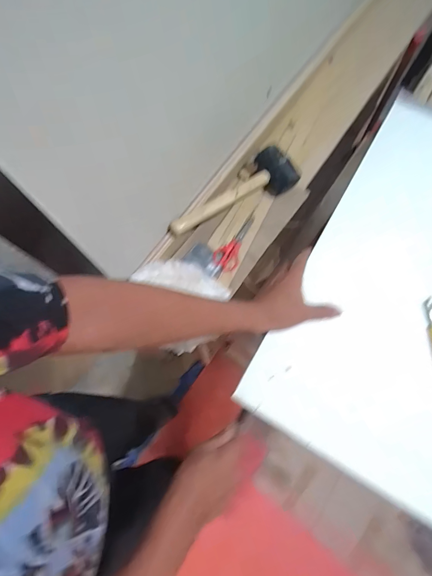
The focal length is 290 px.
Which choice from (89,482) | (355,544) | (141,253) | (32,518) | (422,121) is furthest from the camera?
(355,544)

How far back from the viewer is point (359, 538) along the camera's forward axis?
1.094 metres

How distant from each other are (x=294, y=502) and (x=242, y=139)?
4.594 feet

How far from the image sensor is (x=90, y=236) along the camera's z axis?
43.7 cm

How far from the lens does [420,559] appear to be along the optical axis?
41.56 inches

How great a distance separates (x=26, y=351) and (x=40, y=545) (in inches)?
8.68

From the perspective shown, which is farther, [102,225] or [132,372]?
[132,372]

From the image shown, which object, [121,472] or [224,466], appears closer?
[224,466]

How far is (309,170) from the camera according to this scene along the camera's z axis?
2.131 feet

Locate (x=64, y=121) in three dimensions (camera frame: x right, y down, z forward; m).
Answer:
(-0.132, -0.145, 0.257)

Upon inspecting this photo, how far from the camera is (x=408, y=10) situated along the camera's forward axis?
2.517 ft

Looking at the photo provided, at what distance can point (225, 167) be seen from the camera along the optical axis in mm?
589

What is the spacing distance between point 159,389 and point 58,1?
1247mm

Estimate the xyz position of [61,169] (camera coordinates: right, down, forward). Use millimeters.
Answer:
(-167, -128, 320)

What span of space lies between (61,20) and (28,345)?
0.692 feet

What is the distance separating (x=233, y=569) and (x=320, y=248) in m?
1.377

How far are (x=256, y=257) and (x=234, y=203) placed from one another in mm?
118

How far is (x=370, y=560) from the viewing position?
1052mm

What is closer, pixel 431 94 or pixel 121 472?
pixel 431 94

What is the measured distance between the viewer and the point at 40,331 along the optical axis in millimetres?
238

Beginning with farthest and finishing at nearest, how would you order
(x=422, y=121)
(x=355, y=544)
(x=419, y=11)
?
(x=355, y=544), (x=419, y=11), (x=422, y=121)

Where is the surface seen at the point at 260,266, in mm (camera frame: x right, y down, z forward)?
(87, -42, 579)

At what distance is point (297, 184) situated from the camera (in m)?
0.612
